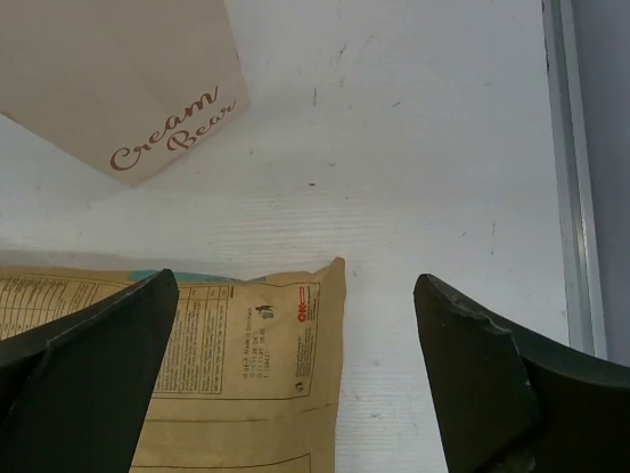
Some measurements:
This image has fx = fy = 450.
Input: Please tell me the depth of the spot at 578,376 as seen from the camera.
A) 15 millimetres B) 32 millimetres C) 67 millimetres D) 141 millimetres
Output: C
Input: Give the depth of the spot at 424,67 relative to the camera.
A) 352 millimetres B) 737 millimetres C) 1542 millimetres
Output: A
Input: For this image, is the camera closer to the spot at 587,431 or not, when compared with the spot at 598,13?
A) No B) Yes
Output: B
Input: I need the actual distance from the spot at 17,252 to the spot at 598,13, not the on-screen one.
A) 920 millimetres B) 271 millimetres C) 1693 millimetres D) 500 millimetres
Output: D
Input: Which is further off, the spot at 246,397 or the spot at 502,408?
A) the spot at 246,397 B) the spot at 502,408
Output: A
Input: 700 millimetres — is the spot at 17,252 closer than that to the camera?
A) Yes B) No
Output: A
